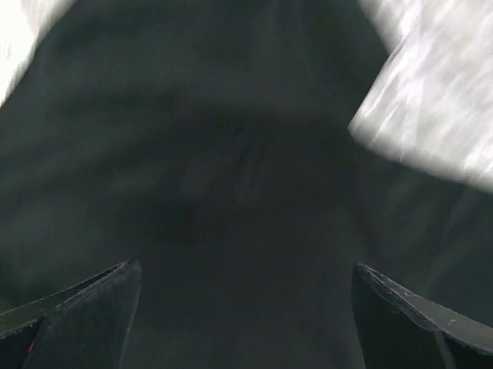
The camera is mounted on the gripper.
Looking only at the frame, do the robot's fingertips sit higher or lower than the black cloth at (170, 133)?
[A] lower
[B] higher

A

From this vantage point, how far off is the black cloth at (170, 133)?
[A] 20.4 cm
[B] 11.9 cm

A

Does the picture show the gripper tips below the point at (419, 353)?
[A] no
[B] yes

A

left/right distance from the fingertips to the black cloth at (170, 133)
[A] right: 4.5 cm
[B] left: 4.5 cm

B

